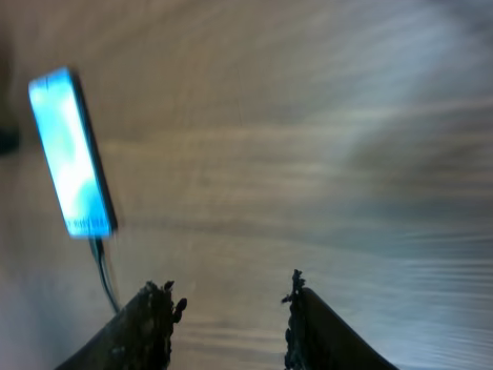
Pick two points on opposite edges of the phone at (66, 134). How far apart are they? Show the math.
Real span ≈ 16.4 cm
Endpoints: (50, 73), (94, 237)
Span in the image = √((94 - 50)² + (237 - 73)²) = 170 px
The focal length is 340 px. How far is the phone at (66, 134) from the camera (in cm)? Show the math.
Distance from the camera = focal length · real span / span in the image = 340 · 16.4 / 170 = 32.8 cm
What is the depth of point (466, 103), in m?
0.174
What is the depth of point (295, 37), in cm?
20.8
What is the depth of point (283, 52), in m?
0.214
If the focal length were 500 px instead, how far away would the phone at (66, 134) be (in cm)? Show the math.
Distance from the camera = focal length · real span / span in the image = 500 · 16.4 / 170 = 48.2 cm
